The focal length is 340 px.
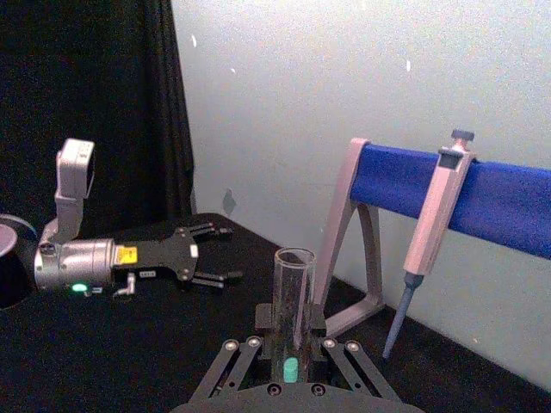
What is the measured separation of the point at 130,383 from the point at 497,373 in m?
0.44

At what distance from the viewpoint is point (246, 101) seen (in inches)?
29.88

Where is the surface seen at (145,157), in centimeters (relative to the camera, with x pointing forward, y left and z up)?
(100.5, 37.8, 14.5)

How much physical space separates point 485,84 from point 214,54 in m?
0.62

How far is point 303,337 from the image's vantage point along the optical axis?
13.9 centimetres

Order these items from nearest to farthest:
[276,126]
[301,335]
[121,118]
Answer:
1. [301,335]
2. [276,126]
3. [121,118]

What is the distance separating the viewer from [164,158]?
3.286 ft

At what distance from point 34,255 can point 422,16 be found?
0.54 metres

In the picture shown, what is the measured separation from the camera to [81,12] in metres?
0.82

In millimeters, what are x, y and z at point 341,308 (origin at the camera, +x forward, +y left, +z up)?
(543, -109, -163)

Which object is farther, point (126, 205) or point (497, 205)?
point (126, 205)

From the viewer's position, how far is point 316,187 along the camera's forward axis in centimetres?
64.4

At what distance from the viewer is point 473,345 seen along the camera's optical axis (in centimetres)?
45.7

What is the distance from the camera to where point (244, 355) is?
128 mm

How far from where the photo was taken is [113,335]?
46.9 cm

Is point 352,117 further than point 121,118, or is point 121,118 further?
point 121,118

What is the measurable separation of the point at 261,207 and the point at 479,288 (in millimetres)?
484

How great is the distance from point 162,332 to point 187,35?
30.29 inches

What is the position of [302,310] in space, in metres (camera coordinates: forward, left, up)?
(0.136, -0.012, -0.042)

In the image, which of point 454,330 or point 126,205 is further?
point 126,205

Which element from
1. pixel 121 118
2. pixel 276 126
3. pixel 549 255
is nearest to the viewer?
pixel 549 255

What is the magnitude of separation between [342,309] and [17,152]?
2.698 ft

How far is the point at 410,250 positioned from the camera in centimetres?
32.0
